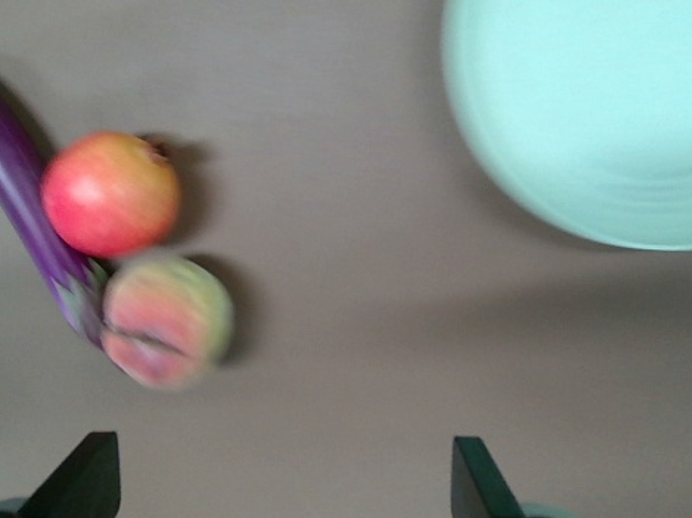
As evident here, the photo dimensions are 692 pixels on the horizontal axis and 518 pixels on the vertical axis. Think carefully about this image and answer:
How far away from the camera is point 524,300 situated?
0.355 metres

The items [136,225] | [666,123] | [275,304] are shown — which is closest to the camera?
[666,123]

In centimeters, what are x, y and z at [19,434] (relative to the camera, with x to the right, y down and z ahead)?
(-27.5, 14.8, 47.4)

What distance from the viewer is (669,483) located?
0.363 meters

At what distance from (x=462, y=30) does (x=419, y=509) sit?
316 mm

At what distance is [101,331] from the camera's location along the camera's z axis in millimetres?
389

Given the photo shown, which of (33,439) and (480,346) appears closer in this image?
(480,346)

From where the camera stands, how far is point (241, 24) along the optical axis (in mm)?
351

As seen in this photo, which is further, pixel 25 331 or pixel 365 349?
pixel 25 331

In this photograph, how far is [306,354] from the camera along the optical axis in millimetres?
397

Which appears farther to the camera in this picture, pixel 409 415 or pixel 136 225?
pixel 409 415

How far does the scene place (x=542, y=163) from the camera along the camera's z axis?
0.324m

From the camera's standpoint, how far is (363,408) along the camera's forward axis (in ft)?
1.301

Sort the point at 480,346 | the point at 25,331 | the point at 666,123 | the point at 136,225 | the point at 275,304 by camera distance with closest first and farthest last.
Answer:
the point at 666,123 < the point at 136,225 < the point at 480,346 < the point at 275,304 < the point at 25,331

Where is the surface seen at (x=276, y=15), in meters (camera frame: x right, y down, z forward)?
(-0.043, -0.150, 0.345)

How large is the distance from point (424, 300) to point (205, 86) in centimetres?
19.8

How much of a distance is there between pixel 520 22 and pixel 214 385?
314 mm

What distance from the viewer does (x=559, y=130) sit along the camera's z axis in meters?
0.322

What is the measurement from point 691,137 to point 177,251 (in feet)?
1.064

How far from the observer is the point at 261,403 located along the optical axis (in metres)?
0.414

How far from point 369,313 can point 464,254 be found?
0.073 m

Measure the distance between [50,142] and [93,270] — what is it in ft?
0.327

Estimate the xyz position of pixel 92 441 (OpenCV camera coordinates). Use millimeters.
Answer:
(-63, 45, 140)
